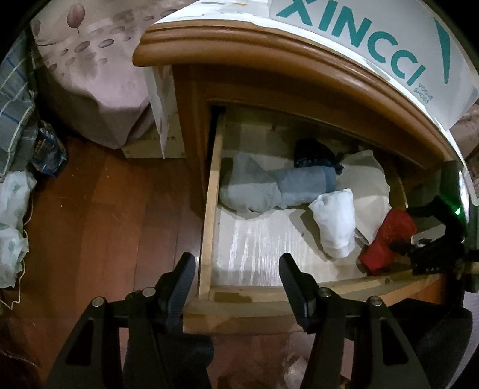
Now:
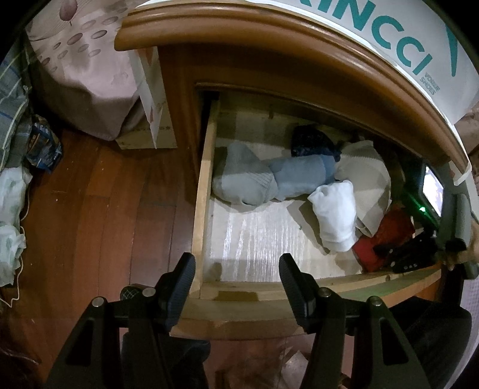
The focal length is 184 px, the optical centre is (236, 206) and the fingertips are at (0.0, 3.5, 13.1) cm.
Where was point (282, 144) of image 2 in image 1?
[285, 156]
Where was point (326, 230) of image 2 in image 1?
[326, 238]
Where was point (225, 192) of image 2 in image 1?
[232, 200]
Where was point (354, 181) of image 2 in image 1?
[353, 189]
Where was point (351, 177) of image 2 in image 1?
[351, 186]
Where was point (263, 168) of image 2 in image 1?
[267, 178]
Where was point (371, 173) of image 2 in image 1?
[371, 181]
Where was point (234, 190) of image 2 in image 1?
[241, 199]
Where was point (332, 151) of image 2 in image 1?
[333, 164]
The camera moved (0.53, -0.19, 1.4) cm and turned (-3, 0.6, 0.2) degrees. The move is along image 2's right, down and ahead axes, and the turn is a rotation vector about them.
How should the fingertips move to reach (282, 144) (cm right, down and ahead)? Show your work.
Match in image 1: (285, 156)
Lens distortion: small
With the camera's turn undone = (285, 156) rotated by (3, -0.6, -0.2) degrees = (284, 145)
Parallax in x = 284 - 282 = 2 px, too small to triangulate
Depth by eye ≈ 28.9 cm
Right of the camera ≈ 7.7 cm
Down from the camera ≈ -10.3 cm
Offset = (right, down, depth) - fingertips = (7.7, -10.3, 28.9) - (0.0, 3.5, 13.1) = (7.7, -13.8, 15.8) cm
Between the fingers? no
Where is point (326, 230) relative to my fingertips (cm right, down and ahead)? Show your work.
Match in image 1: (326, 238)
Lens distortion: too large to triangulate
Depth by eye ≈ 22.1 cm
Right of the camera ≈ 11.9 cm
Down from the camera ≈ 3.2 cm
Offset = (right, down, depth) - fingertips = (11.9, 3.2, 22.1) - (0.0, 3.5, 13.1) = (11.9, -0.3, 9.0) cm
Between the fingers? no
